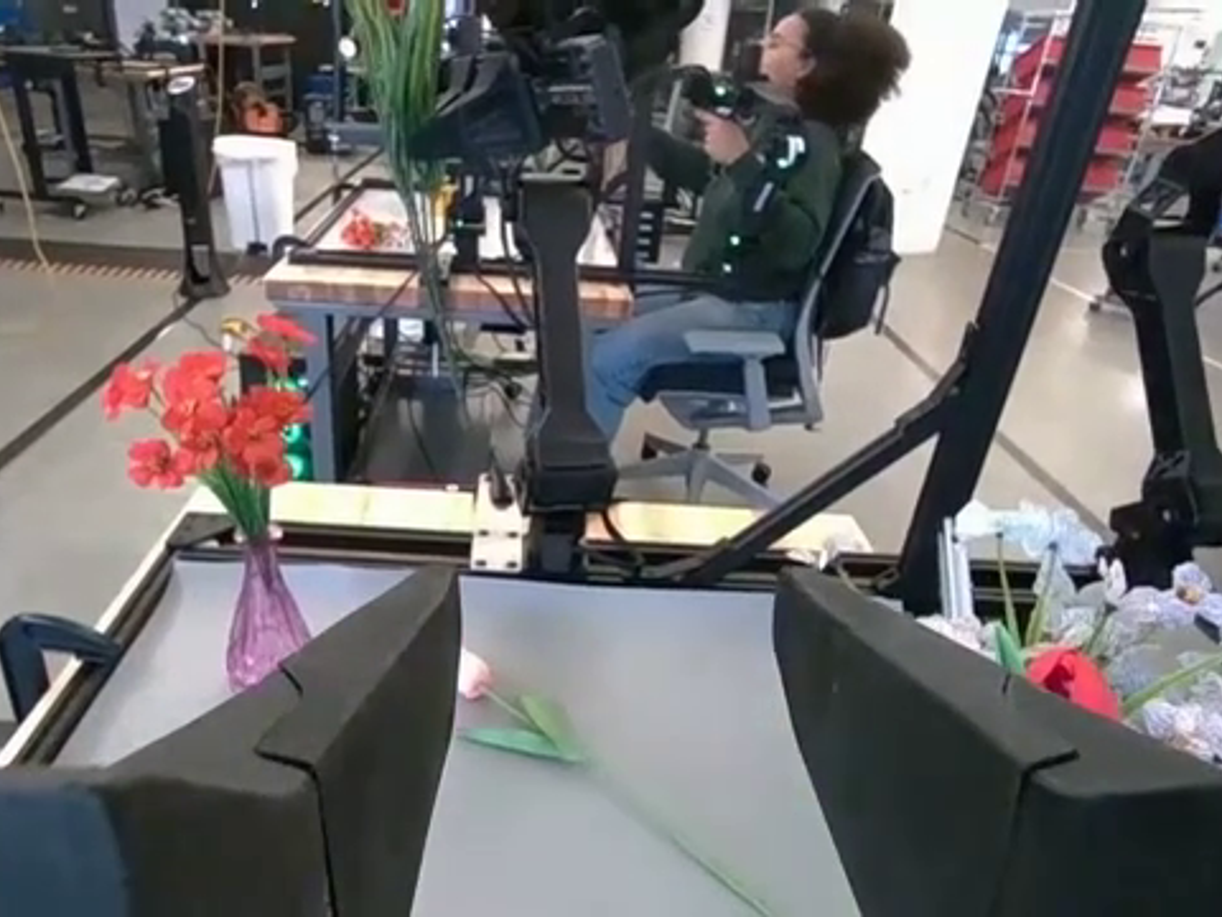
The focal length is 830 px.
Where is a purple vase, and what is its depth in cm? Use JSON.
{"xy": [268, 625], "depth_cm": 63.6}
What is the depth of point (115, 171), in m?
5.432
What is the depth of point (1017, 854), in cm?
6.1
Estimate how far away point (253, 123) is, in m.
4.996
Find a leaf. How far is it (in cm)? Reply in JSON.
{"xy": [528, 742], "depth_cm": 62.2}
